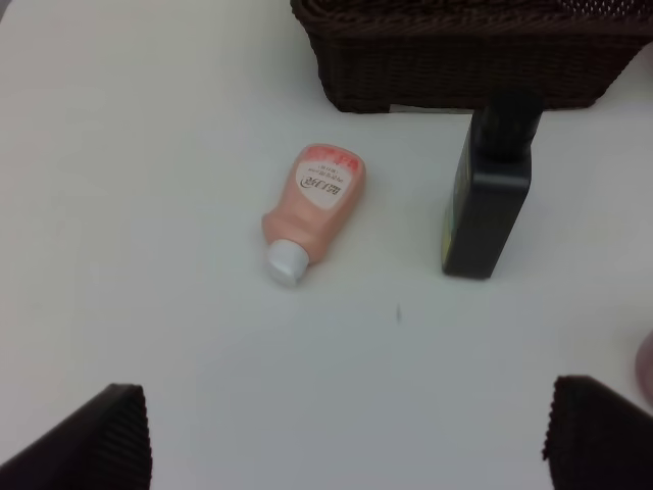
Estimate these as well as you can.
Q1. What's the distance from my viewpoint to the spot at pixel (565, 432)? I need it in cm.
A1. I'd estimate 11.5 cm.

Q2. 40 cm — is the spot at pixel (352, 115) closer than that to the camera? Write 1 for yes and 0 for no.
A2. 0

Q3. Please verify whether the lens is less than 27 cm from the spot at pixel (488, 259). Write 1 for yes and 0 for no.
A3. 0

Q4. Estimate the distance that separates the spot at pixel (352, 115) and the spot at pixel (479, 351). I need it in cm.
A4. Roughly 23.1 cm.

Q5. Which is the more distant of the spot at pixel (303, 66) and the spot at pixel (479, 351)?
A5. The spot at pixel (303, 66), I'd say.

